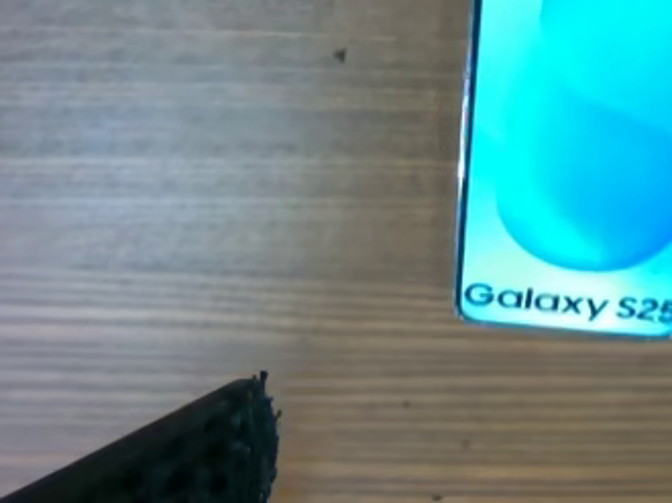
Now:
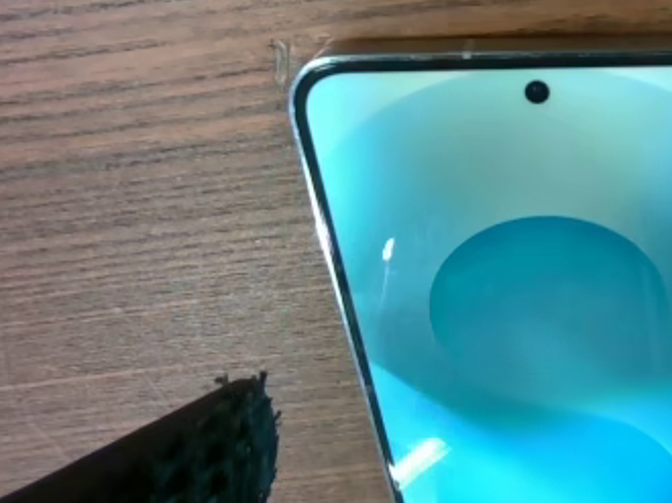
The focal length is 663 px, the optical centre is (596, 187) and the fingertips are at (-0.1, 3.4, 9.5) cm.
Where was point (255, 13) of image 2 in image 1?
out of view
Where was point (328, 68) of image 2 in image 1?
out of view
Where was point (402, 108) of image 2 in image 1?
out of view
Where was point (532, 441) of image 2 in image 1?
[590, 142]
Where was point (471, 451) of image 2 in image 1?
[538, 144]
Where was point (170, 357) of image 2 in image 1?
[300, 24]
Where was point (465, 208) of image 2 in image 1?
out of view
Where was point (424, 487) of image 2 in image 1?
[488, 178]
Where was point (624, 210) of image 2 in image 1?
out of view
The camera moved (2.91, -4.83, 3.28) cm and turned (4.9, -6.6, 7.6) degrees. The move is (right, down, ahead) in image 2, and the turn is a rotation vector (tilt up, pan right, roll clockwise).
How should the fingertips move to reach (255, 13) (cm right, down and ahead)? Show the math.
Match in image 1: out of view, so can't triangulate
Estimated depth: about 9.5 cm
Right of the camera = (x - centre x) * depth / focal length = (255 - 596) * 9.5 / 663 = -4.9 cm
Down from the camera = (y - centre y) * depth / focal length = (13 - 187) * 9.5 / 663 = -2.5 cm
Offset = (right, down, depth) - fingertips = (-4.9, -2.5, 9.5) - (-0.1, 3.4, 9.5) = (-4.8, -5.9, 0.0) cm
Between the fingers? no
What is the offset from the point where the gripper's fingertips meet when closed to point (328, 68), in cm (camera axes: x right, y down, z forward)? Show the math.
Match in image 1: out of view, so can't triangulate
Estimated depth: about 9.2 cm
Right of the camera = (x - centre x) * depth / focal length = (328 - 596) * 9.2 / 663 = -3.7 cm
Down from the camera = (y - centre y) * depth / focal length = (68 - 187) * 9.2 / 663 = -1.7 cm
Offset = (right, down, depth) - fingertips = (-3.7, -1.7, 9.2) - (-0.1, 3.4, 9.5) = (-3.6, -5.1, -0.3) cm
Between the fingers? no
